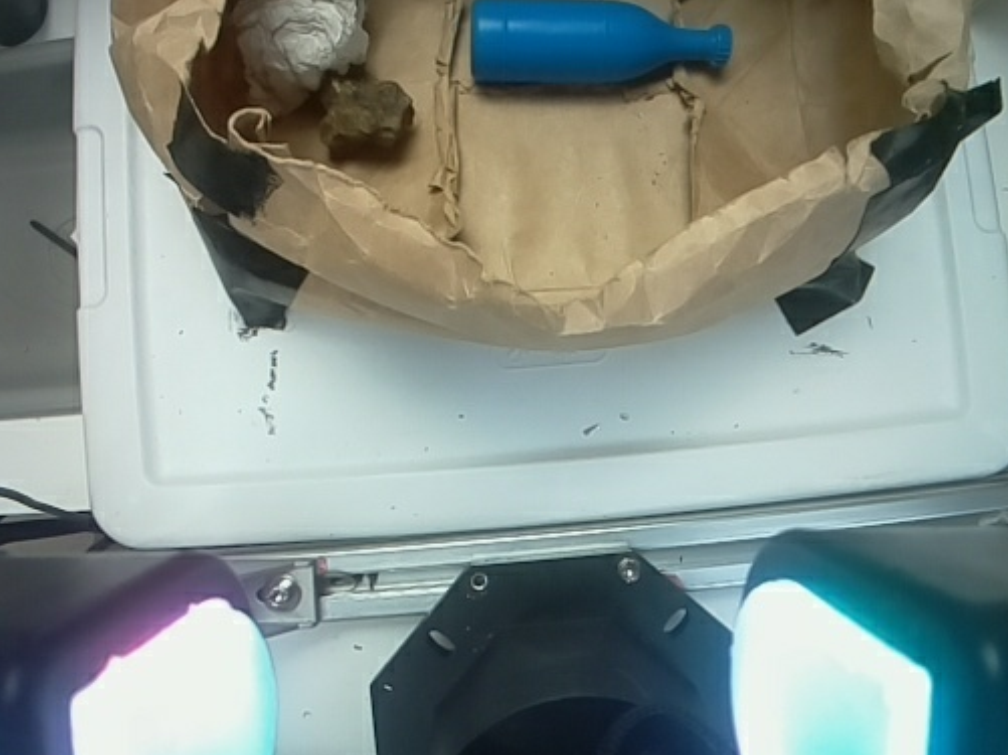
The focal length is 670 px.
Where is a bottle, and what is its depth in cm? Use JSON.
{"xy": [598, 41], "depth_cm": 26.6}
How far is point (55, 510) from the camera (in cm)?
28.8
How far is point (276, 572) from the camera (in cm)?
27.1
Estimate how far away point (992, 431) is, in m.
0.269
